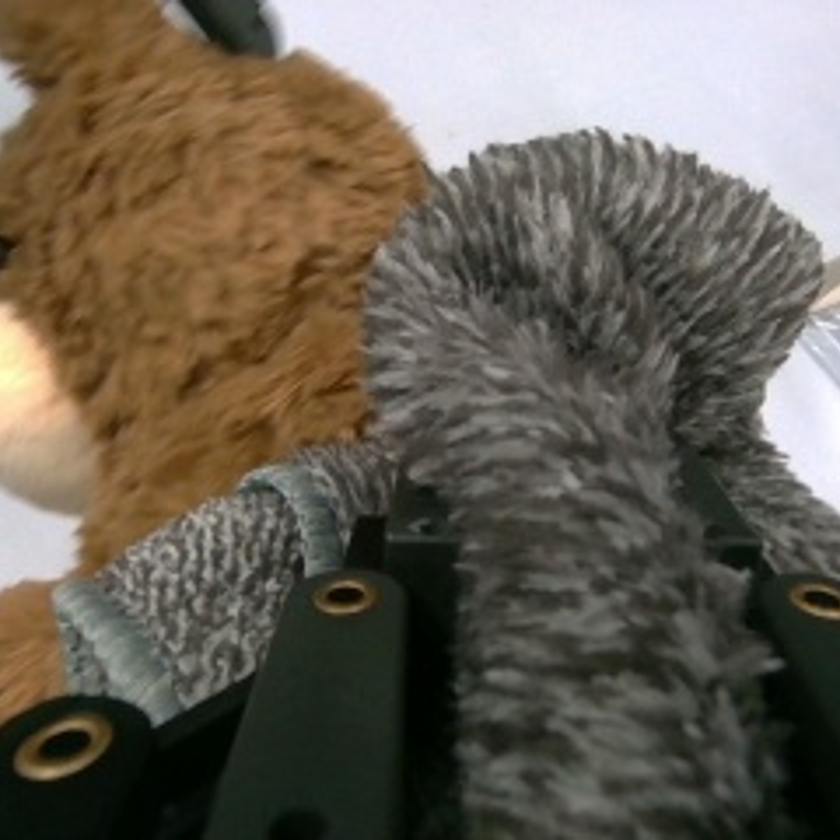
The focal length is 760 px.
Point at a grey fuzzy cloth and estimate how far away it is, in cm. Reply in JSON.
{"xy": [593, 285], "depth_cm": 8.8}
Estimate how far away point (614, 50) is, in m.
0.38
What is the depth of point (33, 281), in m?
0.17
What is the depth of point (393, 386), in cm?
9.0
